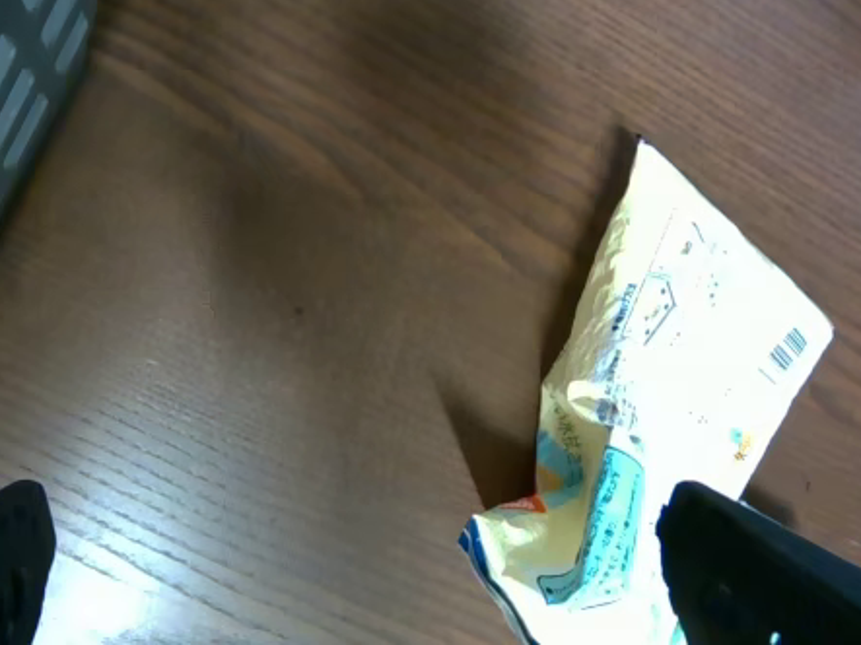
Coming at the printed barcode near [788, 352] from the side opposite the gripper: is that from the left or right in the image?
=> Right.
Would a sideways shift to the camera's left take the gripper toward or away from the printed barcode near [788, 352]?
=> Away from.
